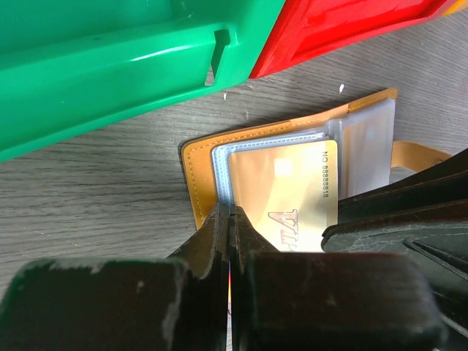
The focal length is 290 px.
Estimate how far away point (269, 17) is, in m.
0.08
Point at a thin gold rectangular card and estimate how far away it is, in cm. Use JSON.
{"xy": [285, 186], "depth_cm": 15.0}
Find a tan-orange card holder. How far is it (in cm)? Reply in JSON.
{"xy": [413, 156], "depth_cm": 20.1}
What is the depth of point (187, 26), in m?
0.08
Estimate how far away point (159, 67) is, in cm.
8.0
